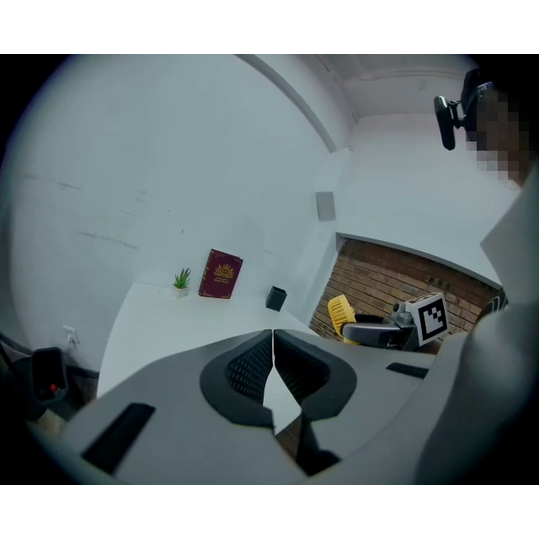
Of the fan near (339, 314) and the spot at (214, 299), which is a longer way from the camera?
Between the fan near (339, 314) and the spot at (214, 299), the more distant from the lens is the spot at (214, 299).
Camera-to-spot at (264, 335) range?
From the viewpoint of this photo, the spot at (264, 335) is 9.8 cm away.
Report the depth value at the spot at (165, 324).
The camera depth at the spot at (165, 324) is 29.5 cm.
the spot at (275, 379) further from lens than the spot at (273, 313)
nope
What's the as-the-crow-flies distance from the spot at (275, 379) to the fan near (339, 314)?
Taking depth into account, the spot at (275, 379) and the fan near (339, 314) are 25.3 cm apart.
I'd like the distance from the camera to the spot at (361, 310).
The spot at (361, 310) has a depth from the camera of 77.4 cm.
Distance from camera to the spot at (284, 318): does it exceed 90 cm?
nope
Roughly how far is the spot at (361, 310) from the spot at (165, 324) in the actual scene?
The Euclidean distance from the spot at (361, 310) to the spot at (165, 324) measures 107.5 cm.
